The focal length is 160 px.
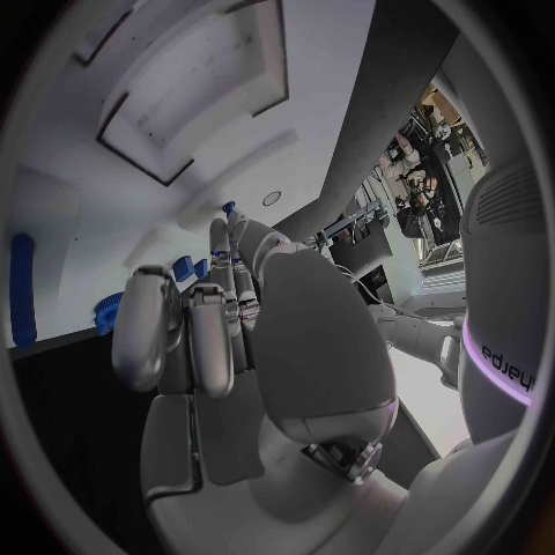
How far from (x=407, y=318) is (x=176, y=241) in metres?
0.558

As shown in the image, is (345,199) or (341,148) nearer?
(341,148)

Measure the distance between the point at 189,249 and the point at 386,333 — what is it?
0.518m

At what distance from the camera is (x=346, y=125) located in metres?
0.117

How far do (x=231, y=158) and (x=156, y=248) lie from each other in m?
0.094

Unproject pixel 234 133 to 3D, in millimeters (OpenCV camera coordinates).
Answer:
(-23, -68, 75)

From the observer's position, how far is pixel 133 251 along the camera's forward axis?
0.329 feet

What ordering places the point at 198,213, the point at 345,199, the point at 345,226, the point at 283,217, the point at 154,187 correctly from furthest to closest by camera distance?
the point at 345,226 > the point at 345,199 > the point at 283,217 > the point at 198,213 > the point at 154,187

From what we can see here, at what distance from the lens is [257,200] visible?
0.151 meters

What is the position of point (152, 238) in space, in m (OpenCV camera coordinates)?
(-0.102, -0.025, 0.106)

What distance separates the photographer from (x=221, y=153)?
0.273ft

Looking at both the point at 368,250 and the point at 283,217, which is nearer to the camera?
the point at 283,217

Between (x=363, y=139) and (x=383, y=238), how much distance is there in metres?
1.509

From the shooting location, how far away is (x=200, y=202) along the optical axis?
10.9 cm

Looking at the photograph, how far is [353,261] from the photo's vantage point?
1.329 metres

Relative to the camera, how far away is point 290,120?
3.37 inches

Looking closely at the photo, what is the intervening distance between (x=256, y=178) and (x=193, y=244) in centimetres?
8.8

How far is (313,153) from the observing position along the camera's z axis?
13.3cm

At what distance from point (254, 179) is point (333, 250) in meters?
1.378

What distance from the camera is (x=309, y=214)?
1.095 ft

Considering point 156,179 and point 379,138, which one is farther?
point 379,138

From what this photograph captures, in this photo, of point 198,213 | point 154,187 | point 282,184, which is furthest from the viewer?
point 282,184

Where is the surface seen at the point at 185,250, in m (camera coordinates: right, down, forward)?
(-0.095, -0.023, 0.152)
